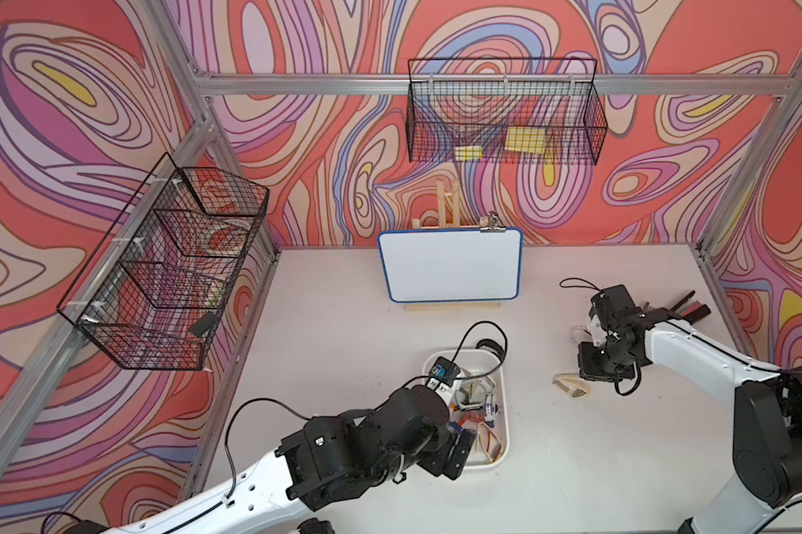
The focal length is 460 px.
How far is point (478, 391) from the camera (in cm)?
94.8
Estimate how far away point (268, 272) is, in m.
1.238
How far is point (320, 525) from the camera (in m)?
0.680
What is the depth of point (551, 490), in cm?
83.8
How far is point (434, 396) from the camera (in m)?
0.542
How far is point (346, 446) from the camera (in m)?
0.483
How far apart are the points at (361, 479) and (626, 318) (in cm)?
44.2
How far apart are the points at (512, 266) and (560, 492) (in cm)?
45.5
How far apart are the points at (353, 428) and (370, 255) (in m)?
0.500
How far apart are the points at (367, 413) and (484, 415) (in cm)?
40.0
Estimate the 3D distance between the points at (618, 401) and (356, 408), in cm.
61.4
